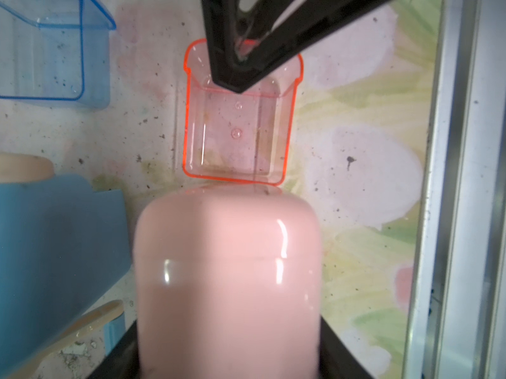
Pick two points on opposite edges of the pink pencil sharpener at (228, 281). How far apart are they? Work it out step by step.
Physical span ≈ 5.0 cm
Endpoints: (136, 281), (321, 281)
Apparent span = 321 - 136 = 185 px
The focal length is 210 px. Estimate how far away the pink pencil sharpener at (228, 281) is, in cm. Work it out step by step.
Depth = focal length * physical span / apparent span = 210 * 5.0 / 185 = 5.7 cm
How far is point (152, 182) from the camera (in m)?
0.134
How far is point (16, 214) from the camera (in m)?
0.068
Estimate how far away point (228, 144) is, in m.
0.132
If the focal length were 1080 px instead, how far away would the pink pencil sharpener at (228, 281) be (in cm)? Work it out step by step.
Depth = focal length * physical span / apparent span = 1080 * 5.0 / 185 = 29.2 cm
